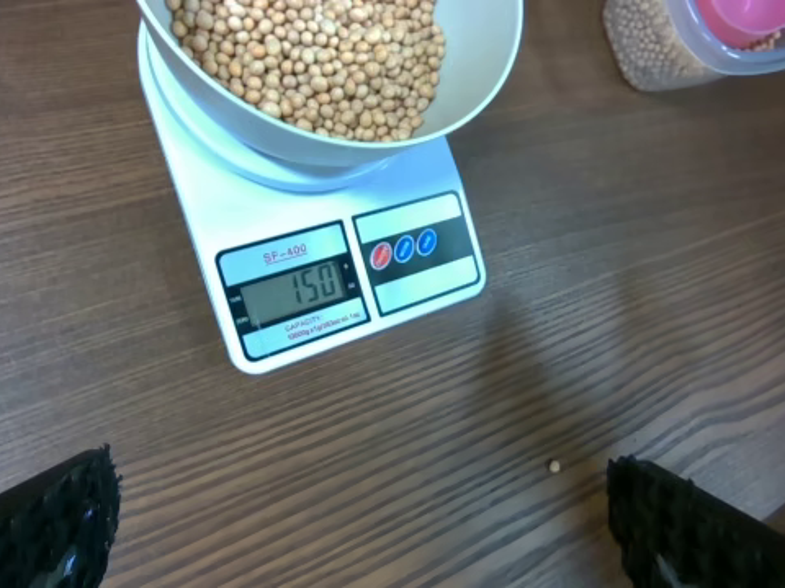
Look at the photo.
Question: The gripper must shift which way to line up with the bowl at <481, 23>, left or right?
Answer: right

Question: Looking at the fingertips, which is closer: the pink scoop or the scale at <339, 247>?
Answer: the scale

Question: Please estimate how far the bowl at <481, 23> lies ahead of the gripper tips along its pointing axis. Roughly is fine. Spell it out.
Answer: twenty-one centimetres

